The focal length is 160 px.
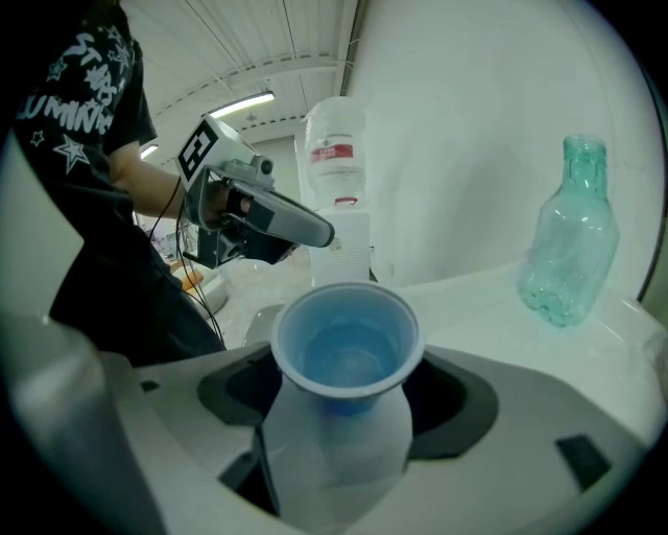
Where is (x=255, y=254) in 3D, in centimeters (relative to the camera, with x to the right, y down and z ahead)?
(-10.9, -1.4, 19.1)

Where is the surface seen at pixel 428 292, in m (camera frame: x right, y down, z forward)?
(0.112, 0.034, 0.180)

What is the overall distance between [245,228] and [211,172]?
0.235 feet

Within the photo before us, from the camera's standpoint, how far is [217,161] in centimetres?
11.4

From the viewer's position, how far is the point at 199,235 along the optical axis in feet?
0.495

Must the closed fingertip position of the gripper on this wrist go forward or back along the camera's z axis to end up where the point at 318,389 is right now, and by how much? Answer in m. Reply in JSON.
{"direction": "back", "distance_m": 0.063}

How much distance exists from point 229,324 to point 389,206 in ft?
5.421

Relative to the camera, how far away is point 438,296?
0.176 m

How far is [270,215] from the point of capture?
0.432ft

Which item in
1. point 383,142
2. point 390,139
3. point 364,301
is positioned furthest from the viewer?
point 383,142

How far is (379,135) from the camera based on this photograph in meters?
1.005

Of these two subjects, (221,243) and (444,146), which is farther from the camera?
(444,146)

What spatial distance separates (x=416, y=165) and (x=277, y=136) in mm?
3864

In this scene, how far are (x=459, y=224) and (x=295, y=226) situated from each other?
0.567 metres

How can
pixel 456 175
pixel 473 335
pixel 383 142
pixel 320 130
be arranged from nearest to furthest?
1. pixel 473 335
2. pixel 456 175
3. pixel 320 130
4. pixel 383 142

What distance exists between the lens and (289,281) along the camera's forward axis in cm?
184.8

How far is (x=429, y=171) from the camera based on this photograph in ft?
1.853

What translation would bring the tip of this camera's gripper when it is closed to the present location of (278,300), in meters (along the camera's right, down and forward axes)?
(-0.601, 0.303, 1.394)

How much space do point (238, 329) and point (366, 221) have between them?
4.245ft

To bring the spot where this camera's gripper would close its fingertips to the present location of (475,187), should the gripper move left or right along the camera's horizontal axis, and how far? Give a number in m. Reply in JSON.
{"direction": "right", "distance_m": 0.420}

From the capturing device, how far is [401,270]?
3.259 feet

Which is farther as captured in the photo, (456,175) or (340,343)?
(456,175)

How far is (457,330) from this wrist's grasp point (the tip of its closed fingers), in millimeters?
144

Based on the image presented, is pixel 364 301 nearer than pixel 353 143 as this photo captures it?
Yes

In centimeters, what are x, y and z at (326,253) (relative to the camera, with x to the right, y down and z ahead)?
(-5.8, -5.4, 72.6)

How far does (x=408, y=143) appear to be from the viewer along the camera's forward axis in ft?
2.178

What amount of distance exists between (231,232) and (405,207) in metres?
0.902
